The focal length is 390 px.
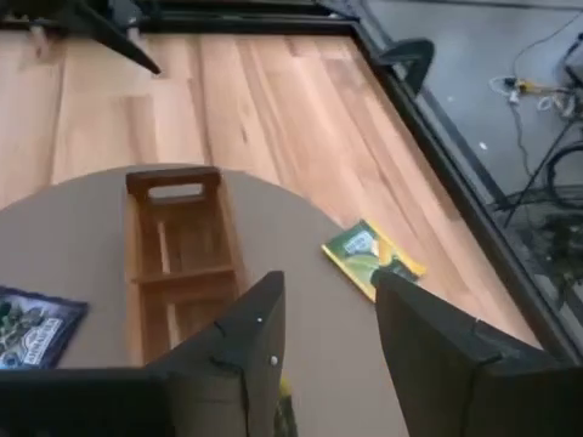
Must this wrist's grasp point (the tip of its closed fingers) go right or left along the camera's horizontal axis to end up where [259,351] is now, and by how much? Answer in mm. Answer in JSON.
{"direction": "left", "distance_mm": 18}

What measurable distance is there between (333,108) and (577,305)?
1411 millimetres

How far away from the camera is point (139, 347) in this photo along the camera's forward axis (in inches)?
9.23

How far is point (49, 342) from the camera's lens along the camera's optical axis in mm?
266

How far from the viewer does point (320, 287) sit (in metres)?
0.33

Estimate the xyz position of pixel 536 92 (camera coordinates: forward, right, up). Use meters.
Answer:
(2.225, 1.409, 0.724)

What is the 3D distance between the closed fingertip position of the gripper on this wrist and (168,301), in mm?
205

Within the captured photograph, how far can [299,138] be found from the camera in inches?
17.19

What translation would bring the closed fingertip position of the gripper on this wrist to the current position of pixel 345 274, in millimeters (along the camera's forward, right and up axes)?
(232, 34, -30)

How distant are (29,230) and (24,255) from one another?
2.4 cm

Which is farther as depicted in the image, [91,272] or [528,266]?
[528,266]

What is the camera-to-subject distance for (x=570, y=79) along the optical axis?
238.0 centimetres

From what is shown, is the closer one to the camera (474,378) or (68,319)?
(474,378)

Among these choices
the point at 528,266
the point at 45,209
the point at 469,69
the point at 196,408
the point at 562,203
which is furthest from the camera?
the point at 469,69

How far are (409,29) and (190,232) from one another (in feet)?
8.39

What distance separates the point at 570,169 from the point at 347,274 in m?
1.90

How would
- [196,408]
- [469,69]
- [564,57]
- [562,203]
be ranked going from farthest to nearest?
[564,57] > [469,69] > [562,203] > [196,408]

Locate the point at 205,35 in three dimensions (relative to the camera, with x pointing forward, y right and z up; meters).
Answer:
(0.528, -0.114, 0.245)

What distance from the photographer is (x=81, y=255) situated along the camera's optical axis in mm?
313

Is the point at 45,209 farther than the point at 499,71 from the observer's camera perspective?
No

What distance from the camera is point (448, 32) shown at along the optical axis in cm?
250.1

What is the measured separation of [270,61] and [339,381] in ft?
1.33

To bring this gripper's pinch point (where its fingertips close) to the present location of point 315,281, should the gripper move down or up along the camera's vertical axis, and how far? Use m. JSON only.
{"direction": "down", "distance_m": 0.034}

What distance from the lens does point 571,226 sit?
3.561ft

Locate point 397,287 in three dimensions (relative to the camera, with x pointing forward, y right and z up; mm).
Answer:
(93, 25, -16)

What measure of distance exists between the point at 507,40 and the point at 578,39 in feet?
1.66

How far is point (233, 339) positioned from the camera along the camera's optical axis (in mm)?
67
